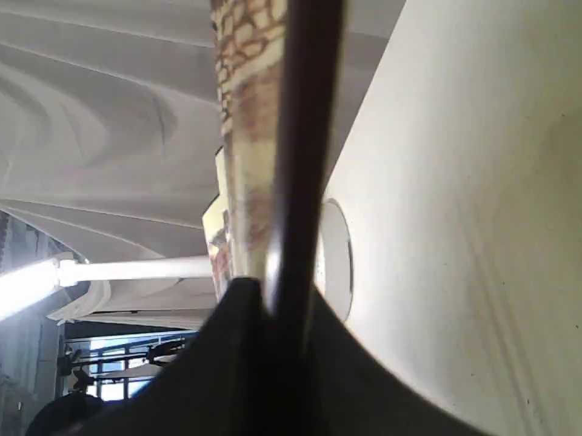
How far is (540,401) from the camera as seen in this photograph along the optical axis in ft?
0.989

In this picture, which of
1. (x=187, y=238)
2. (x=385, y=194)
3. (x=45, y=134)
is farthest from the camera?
(x=187, y=238)

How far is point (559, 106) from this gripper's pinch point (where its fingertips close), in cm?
21.7

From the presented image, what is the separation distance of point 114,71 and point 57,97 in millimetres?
225

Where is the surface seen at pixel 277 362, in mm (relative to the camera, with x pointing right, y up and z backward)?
(-2, -25, -99)

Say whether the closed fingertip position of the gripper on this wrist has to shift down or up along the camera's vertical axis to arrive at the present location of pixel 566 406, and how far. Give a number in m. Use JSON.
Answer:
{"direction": "down", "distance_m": 0.068}

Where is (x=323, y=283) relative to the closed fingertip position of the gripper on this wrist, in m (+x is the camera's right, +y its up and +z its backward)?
(0.039, -0.049, -0.494)

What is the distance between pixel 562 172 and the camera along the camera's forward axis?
0.902 ft

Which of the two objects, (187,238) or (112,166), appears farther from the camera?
(187,238)

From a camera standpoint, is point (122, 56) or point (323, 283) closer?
point (323, 283)

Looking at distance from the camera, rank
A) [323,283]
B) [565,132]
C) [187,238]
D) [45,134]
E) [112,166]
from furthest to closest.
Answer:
[187,238], [112,166], [45,134], [323,283], [565,132]

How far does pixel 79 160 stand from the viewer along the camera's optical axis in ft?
6.529

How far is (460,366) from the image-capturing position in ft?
1.266

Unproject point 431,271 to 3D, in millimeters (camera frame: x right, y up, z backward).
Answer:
(105, -40, -422)

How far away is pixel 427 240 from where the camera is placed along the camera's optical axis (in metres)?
0.426

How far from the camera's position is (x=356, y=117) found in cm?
57.5

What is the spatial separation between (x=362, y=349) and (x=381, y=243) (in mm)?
439

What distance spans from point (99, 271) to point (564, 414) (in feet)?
1.700

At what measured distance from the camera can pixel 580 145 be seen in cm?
26.1

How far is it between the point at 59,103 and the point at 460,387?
1.573 m

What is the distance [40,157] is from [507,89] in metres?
1.928

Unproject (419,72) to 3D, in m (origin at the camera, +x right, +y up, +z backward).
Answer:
(0.099, 0.112, -0.426)

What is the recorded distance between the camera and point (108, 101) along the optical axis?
1656mm

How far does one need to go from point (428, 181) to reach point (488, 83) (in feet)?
0.334

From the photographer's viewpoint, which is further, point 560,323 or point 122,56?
point 122,56

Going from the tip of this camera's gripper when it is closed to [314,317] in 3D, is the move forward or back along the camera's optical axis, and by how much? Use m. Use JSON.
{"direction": "back", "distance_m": 0.024}

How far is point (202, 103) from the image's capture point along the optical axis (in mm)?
1692
